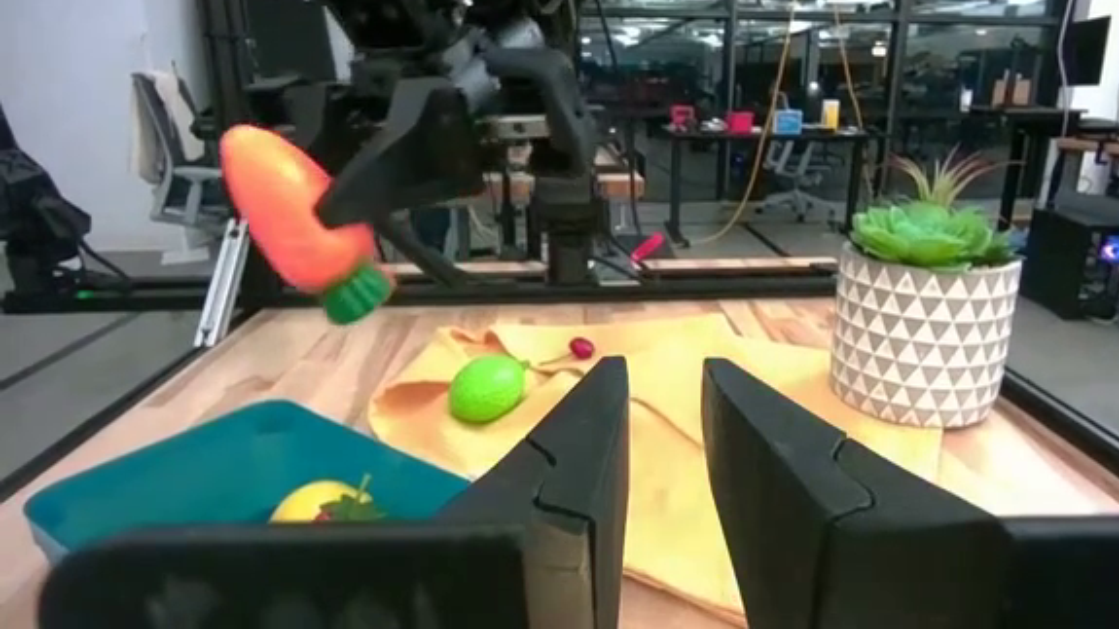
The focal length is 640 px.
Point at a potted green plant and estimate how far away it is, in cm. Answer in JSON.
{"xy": [927, 261], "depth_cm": 45.5}
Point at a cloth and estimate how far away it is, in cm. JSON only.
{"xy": [676, 559], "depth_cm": 33.3}
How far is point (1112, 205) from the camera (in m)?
3.332
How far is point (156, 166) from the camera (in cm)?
335.7
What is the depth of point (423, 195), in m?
0.283
